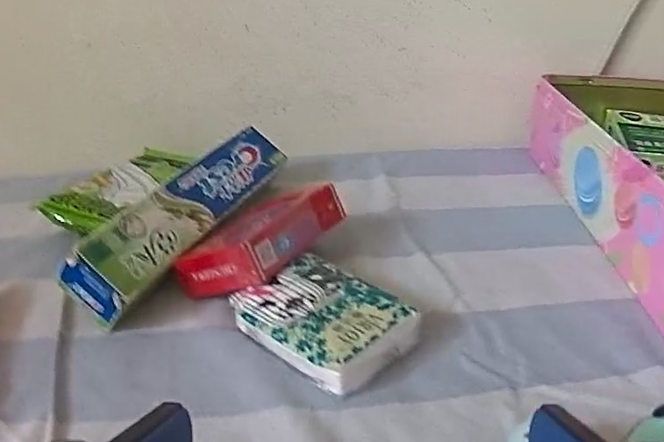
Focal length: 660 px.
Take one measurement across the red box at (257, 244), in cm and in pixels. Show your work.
Actual size ≈ 10.0 cm
Endpoints: (188, 293), (335, 191)
Size in pixels = √((335 − 188)² + (293 − 191)²) = 179 px
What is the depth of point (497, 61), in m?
0.532
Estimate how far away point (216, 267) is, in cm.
32.7
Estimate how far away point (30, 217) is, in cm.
43.2
